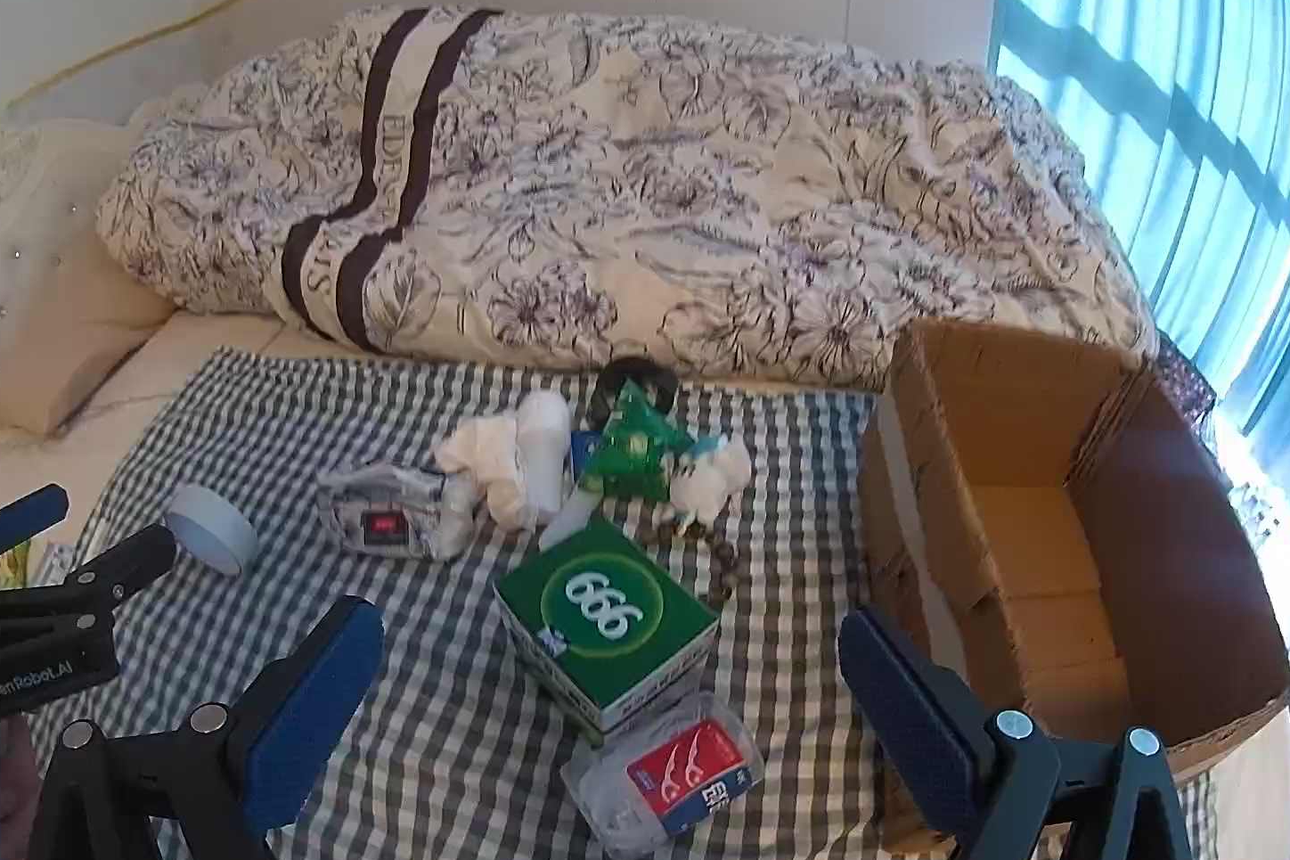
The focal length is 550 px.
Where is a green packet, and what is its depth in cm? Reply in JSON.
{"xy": [636, 451], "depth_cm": 37.9}
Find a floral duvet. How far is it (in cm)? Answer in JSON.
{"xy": [443, 181], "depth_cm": 64.1}
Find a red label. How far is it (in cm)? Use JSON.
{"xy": [681, 765], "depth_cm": 22.2}
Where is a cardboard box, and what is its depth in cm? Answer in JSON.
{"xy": [611, 635], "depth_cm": 25.0}
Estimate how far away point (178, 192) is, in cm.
55.6
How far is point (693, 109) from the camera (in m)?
0.598
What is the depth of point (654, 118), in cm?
61.0
